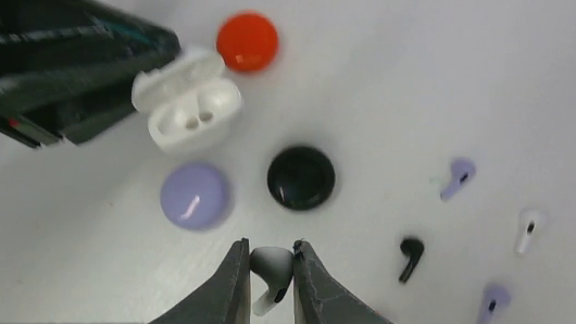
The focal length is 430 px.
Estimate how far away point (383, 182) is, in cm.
31.0
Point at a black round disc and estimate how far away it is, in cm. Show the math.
Location: (299, 173)
Endpoints: (277, 201), (324, 155)
Apparent size = sqrt((324 - 277)^2 + (201 - 155)^2) = 66 px
Real size: about 4.7 cm
Depth = focal length * real size / apparent size = 430 * 4.7 / 66 = 30.6 cm
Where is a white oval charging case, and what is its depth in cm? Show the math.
Location: (190, 104)
Endpoints: (149, 124), (231, 80)
Apparent size = sqrt((231 - 149)^2 + (124 - 80)^2) = 93 px
Real size: about 4.3 cm
Depth = focal length * real size / apparent size = 430 * 4.3 / 93 = 19.9 cm
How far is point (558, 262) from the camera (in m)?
0.288
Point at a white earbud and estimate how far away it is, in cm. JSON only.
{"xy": [531, 219], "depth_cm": 29.4}
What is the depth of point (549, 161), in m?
0.302
